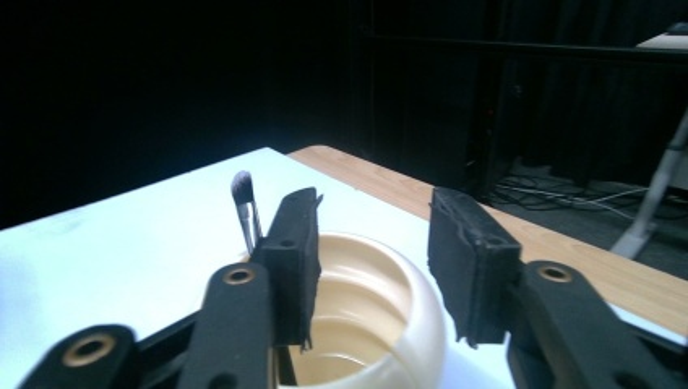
How far does the camera sit from pixel [146, 125]?
(A) 884mm (B) 433mm (C) 1806mm (D) 212mm
A
What's the z-distance of pixel [227, 119] from the camera?
(A) 1057mm (B) 575mm (C) 3579mm (D) 1945mm
A
Estimate the depth separation of pixel [485, 180] relative to pixel [164, 252].
(A) 2660mm (B) 1292mm
B
Depth of pixel [586, 55] from the viewer?
(A) 347mm (B) 223mm (C) 840mm (D) 540mm
C
What's the distance to pixel [492, 180] from the camera position?
(A) 15525mm (B) 3504mm (C) 1665mm (D) 7376mm
C
In three-dimensional space, how far apart are pixel [146, 125] and pixel [359, 261]?
(A) 896mm (B) 540mm
A
